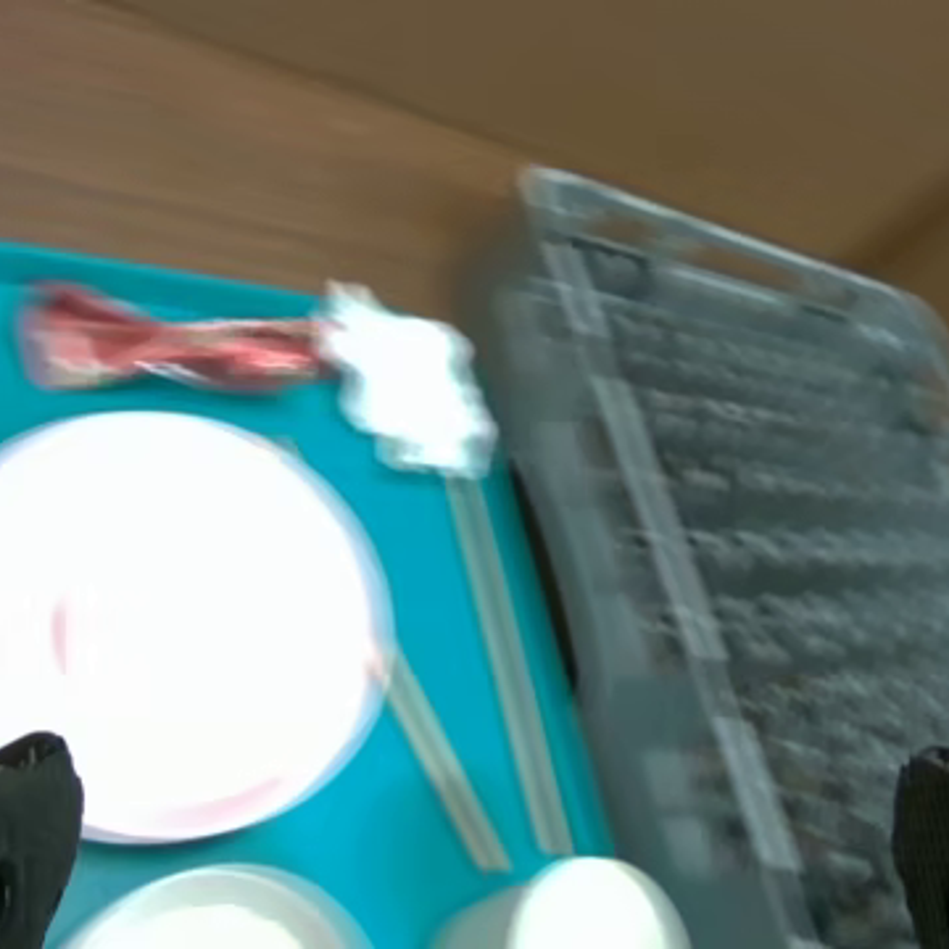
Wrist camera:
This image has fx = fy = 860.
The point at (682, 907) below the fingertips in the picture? yes
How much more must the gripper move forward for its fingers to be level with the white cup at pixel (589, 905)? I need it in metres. 0.159
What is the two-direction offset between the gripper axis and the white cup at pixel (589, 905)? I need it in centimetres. 4.0 right / 23.1 down
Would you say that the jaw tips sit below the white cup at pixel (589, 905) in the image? no
